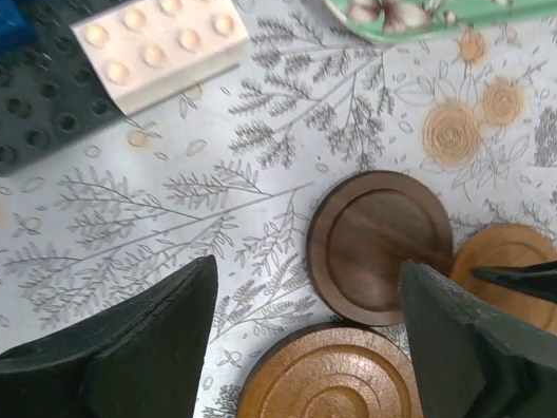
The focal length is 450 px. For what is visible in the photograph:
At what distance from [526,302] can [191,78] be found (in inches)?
9.16

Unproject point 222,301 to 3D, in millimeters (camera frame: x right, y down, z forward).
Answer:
(-30, 50, 247)

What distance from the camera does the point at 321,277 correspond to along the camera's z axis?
24.9cm

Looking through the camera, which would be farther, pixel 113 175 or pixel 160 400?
pixel 113 175

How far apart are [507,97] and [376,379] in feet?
0.626

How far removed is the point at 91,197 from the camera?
23.5 cm

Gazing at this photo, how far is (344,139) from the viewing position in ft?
0.842

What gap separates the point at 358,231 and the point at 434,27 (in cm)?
12.8

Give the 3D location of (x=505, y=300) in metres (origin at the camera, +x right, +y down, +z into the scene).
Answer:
(0.140, 0.056, 0.267)

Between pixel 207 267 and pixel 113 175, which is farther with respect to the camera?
pixel 113 175

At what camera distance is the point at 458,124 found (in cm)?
26.9

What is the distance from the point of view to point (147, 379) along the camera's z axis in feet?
0.298

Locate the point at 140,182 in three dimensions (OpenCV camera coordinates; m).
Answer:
(-0.070, -0.014, 0.238)

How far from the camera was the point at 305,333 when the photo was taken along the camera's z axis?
9.75 inches

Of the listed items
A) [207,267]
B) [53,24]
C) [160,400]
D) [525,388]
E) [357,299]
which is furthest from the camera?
[357,299]

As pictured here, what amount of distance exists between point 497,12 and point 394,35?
71 mm

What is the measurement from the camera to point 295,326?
0.835 feet

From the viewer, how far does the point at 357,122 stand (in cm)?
25.8

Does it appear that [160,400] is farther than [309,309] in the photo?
No

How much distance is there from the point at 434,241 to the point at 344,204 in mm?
60

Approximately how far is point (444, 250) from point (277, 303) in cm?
10.3

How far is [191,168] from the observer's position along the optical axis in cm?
24.3

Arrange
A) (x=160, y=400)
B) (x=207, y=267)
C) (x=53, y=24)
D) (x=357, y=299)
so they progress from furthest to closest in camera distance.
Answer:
(x=357, y=299) > (x=53, y=24) > (x=207, y=267) > (x=160, y=400)
